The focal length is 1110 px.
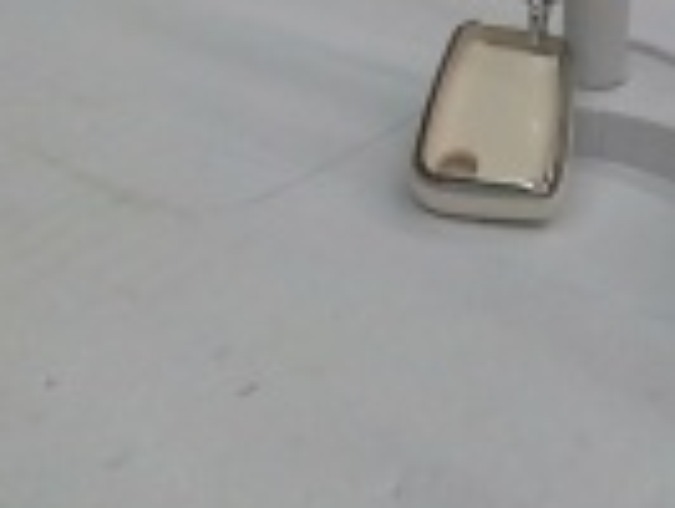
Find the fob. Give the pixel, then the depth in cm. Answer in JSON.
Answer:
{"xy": [489, 114], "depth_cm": 30.9}

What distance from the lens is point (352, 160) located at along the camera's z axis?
0.33 meters

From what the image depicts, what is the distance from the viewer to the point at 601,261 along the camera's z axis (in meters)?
0.27

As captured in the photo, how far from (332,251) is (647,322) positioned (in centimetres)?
8.0

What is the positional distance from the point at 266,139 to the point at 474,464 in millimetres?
152

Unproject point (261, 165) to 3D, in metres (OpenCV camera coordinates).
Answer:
(-0.023, -0.027, 0.325)

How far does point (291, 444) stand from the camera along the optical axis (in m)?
0.22

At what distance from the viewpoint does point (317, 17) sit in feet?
1.41

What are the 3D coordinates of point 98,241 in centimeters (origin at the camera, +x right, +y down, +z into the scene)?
(-6.4, -0.4, 29.4)

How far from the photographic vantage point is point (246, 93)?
0.37 meters

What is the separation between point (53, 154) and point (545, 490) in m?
0.19

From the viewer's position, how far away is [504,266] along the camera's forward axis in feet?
0.90

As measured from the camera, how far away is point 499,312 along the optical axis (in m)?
0.26

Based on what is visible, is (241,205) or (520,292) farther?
(241,205)

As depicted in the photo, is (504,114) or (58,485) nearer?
(58,485)

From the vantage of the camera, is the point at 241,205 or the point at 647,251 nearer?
the point at 647,251

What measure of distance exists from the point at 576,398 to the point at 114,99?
0.20m

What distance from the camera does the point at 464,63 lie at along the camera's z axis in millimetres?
323
